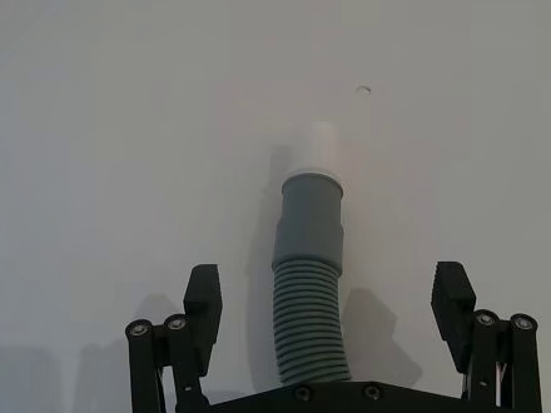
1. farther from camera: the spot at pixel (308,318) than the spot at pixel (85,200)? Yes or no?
no
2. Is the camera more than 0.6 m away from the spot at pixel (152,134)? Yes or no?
no
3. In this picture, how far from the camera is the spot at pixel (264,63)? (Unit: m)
about 0.27 m
